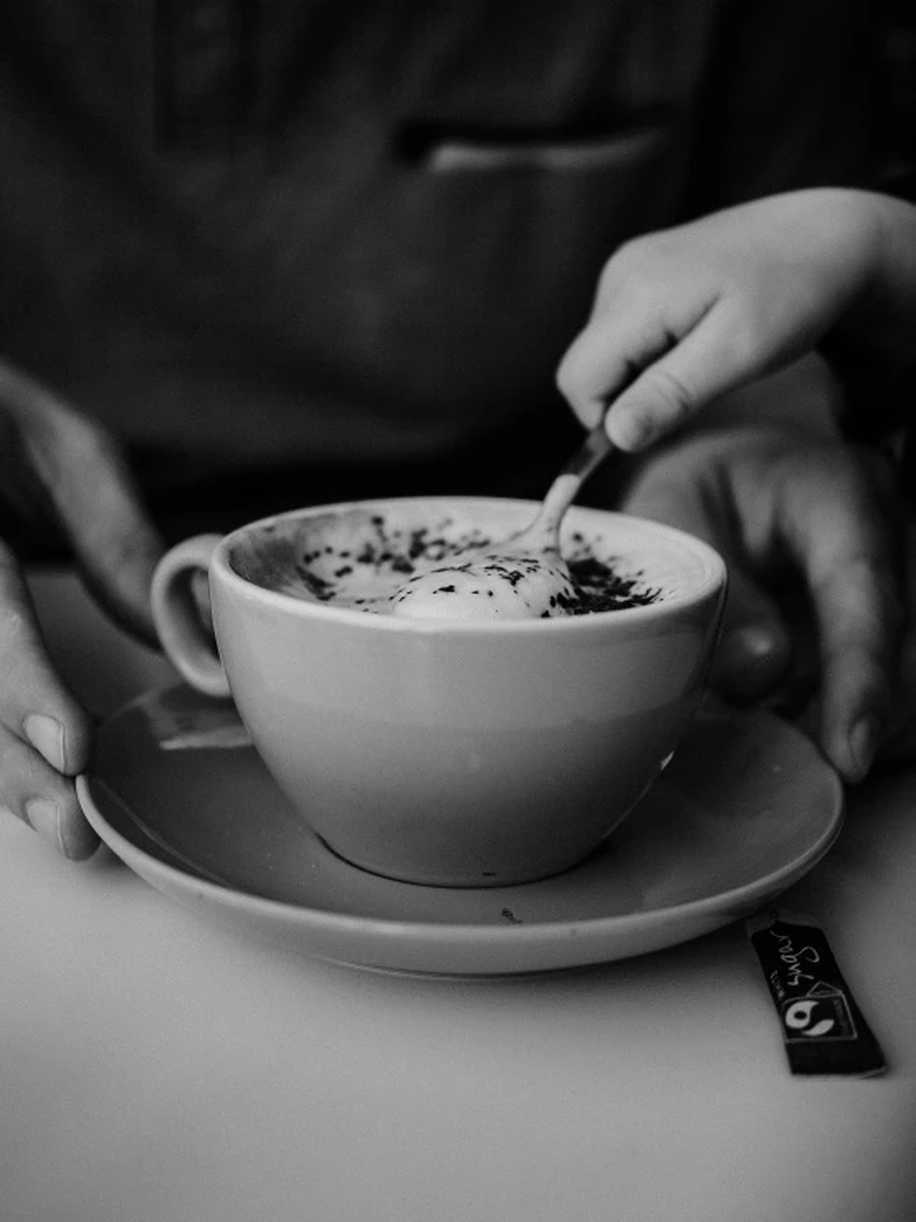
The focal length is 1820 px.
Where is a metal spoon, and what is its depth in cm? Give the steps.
Position in the image: (562, 495)
Edges: (526, 551), (604, 429)
Size in pixels = √((604 − 526)² + (551 − 429)²) = 145 px
True size ≈ 3.4 cm
Distance = focal length × true size / size in pixels = 1820 × 3.4 / 145 = 42.7 cm
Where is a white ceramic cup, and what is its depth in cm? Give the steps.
Position in the image: (450, 692)
Edges: (167, 652), (688, 716)
Size in pixels = √((688 − 167)² + (716 − 652)²) = 525 px
True size ≈ 10.2 cm
Distance = focal length × true size / size in pixels = 1820 × 10.2 / 525 = 35.4 cm
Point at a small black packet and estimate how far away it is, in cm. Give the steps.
Position in the image: (812, 999)
Edges: (768, 911), (853, 1077)
Size in pixels = √((853 − 768)² + (1077 − 911)²) = 186 px
True size ≈ 3.4 cm
Distance = focal length × true size / size in pixels = 1820 × 3.4 / 186 = 33.3 cm
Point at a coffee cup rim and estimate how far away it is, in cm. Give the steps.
Position in the image: (473, 629)
Edges: (210, 569), (726, 579)
Size in pixels = √((726 − 210)² + (579 − 569)²) = 516 px
True size ≈ 9.9 cm
Distance = focal length × true size / size in pixels = 1820 × 9.9 / 516 = 34.9 cm
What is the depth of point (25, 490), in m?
0.544
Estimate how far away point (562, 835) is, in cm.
36.3
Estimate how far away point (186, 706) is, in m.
0.447
